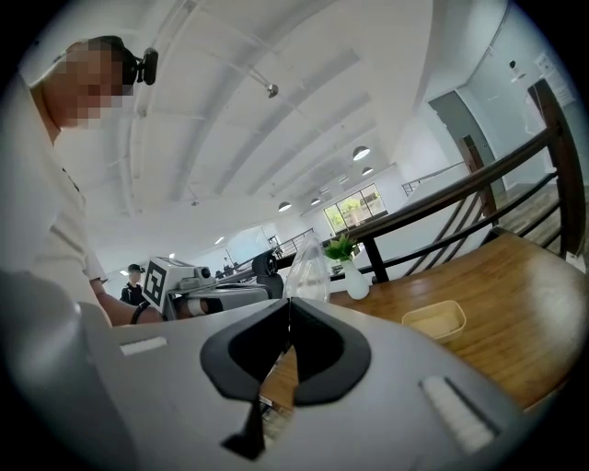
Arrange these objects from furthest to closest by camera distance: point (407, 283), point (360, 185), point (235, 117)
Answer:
point (360, 185) > point (235, 117) > point (407, 283)

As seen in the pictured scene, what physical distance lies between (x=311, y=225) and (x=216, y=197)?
489.1 cm

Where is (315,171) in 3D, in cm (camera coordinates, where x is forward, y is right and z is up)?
(624.8, 107.8, 282.0)

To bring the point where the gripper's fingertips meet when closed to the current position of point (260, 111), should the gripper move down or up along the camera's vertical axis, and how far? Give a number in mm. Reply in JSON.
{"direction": "up", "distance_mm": 2939}

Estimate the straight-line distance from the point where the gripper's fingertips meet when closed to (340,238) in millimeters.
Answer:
638

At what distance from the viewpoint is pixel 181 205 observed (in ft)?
14.365

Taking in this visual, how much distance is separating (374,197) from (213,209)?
7.791 m

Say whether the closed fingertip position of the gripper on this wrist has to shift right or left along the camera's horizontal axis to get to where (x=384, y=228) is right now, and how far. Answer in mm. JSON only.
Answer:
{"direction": "right", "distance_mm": 506}

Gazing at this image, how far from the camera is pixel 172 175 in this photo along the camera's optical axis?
2984 mm

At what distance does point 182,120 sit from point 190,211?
365.9 cm

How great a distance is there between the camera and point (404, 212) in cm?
61.0

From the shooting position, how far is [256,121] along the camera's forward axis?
9.768ft

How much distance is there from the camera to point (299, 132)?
156.26 inches

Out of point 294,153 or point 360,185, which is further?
point 360,185

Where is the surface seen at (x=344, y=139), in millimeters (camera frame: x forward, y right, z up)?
(4895, 2129, 3746)

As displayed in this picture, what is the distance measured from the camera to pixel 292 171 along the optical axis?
5.837 metres

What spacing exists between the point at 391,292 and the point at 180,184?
516.9 cm

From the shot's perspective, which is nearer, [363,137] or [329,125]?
[329,125]

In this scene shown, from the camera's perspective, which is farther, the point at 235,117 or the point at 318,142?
the point at 318,142

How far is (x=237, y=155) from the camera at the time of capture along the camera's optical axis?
3.832m

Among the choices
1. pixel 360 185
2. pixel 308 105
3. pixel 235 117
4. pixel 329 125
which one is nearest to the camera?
pixel 235 117

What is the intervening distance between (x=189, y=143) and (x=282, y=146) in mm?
2945

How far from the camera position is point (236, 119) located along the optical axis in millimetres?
2619

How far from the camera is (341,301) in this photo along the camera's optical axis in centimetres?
69.6

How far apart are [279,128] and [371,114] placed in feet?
11.458

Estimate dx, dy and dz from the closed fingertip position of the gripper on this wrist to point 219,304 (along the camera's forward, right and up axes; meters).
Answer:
(0.064, -0.095, -0.050)

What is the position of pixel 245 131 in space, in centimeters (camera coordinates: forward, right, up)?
(309.4, -123.0, 262.3)
